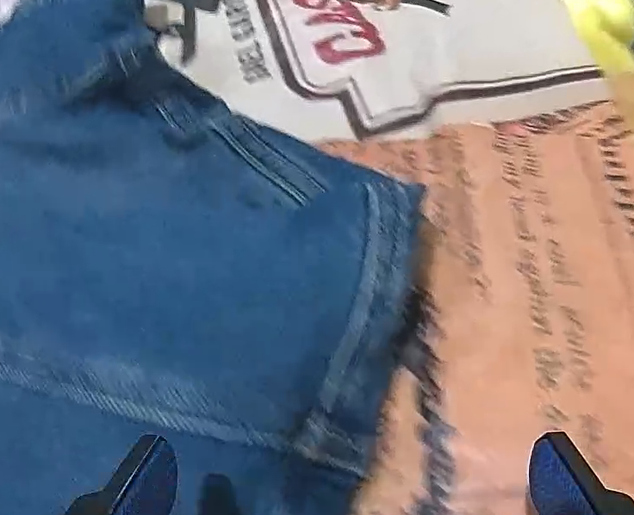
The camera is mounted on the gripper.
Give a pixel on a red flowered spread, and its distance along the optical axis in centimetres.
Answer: The camera can't see the red flowered spread from here.
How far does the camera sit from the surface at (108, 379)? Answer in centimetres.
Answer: Its depth is about 16.9 centimeters.
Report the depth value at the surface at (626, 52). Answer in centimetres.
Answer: About 29.9 centimeters from the camera.
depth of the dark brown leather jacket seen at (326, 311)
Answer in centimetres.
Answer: I can't see the dark brown leather jacket here.
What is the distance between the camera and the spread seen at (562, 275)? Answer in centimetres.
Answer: Close to 18.2 centimeters.
